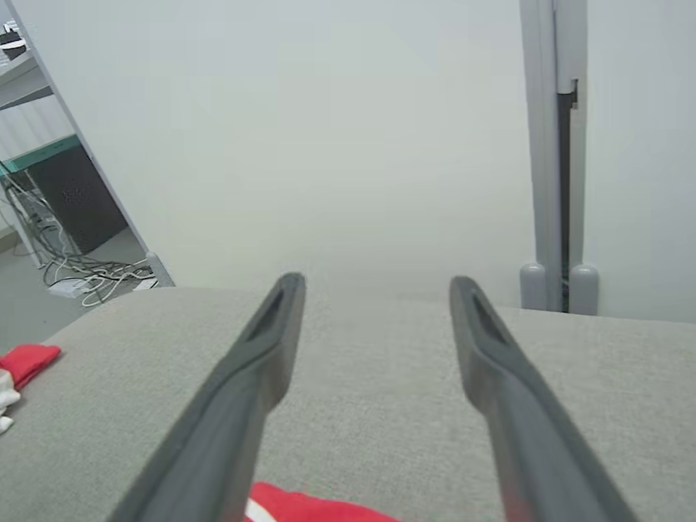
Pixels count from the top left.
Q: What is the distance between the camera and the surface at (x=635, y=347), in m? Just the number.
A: 0.286
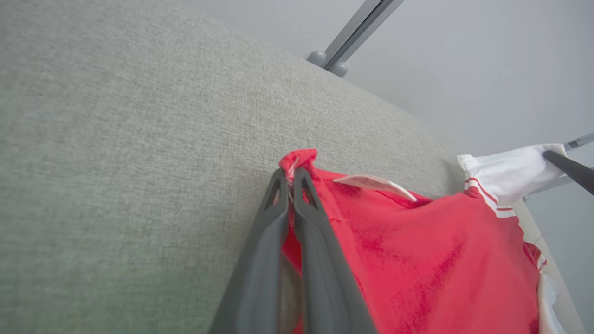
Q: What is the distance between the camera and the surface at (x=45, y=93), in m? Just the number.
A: 0.099
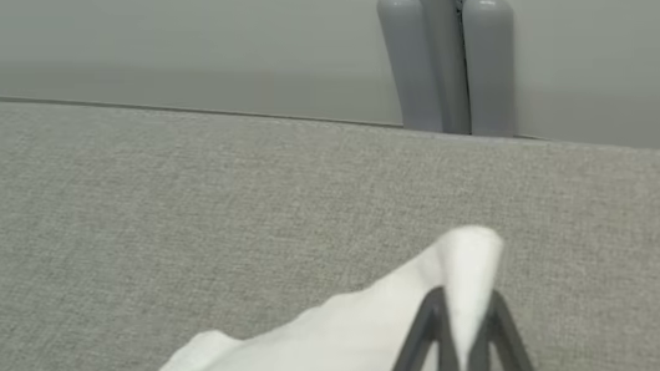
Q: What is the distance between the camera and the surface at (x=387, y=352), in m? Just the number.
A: 0.117
